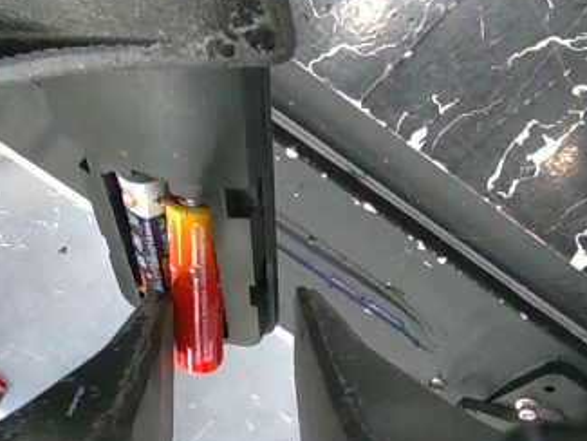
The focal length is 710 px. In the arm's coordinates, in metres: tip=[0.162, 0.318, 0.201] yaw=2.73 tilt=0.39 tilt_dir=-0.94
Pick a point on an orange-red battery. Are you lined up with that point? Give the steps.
Orange-red battery: at (195, 282)
Spot straight below the gripper: (244, 305)
Error right in the picture ≈ -0.007 m
Error up in the picture ≈ 0.012 m
Picture right, in the arm's axes = (cos(yaw), sin(yaw)) = (cos(2.73), sin(2.73)) = (-0.916, 0.400)
Picture up, in the arm's axes = (-sin(yaw), cos(yaw)) = (-0.400, -0.916)
Move = error right × picture right + error up × picture up = -0.007 × (-0.916, 0.400) + 0.012 × (-0.400, -0.916) = (0.002, -0.014) m
New position = tip + move = (0.162, 0.318) + (0.002, -0.014) = (0.164, 0.304) m
Distance to move = √(0.002² + (-0.014)²) = 0.014 m
Lined up (within 0.02 m)? 0.014 < 0.02, so yes
